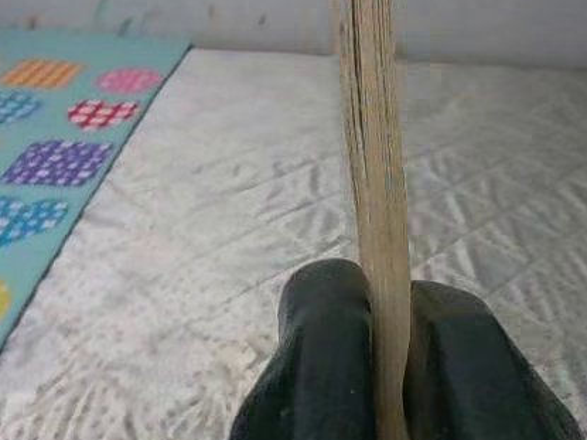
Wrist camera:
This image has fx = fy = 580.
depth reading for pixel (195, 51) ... 1.353 meters
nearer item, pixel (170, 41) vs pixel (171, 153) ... pixel (171, 153)
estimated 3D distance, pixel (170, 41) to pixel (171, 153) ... 0.527 meters
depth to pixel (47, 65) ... 1.225 meters
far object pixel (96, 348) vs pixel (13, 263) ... pixel (13, 263)
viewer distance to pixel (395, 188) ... 0.089 meters
